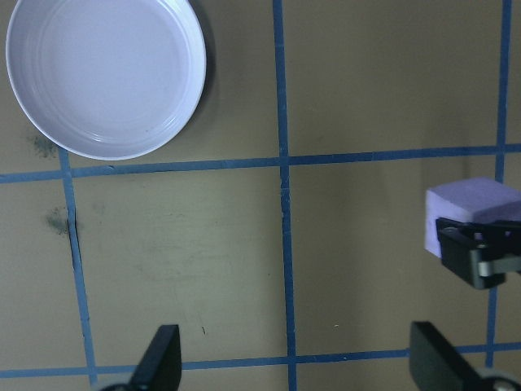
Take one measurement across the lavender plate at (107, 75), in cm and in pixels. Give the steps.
Actual span ≈ 19.3 cm
Edge pixels: (10, 80), (204, 80)
Span in the image = 204 - 10 = 194 px
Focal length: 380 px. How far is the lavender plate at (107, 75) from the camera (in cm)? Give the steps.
Depth = focal length * actual span / span in the image = 380 * 19.3 / 194 = 37.8 cm
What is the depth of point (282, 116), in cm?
40.9
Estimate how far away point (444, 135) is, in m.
0.414
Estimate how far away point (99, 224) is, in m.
0.425
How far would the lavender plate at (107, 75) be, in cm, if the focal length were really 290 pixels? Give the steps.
Depth = focal length * actual span / span in the image = 290 * 19.3 / 194 = 28.9 cm
